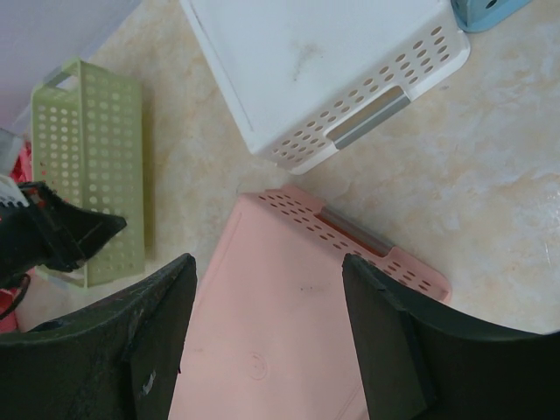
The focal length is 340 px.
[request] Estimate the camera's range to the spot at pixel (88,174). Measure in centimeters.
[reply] 41.8 cm
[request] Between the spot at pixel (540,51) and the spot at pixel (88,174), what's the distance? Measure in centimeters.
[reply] 47.4 cm
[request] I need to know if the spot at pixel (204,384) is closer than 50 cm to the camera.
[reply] Yes
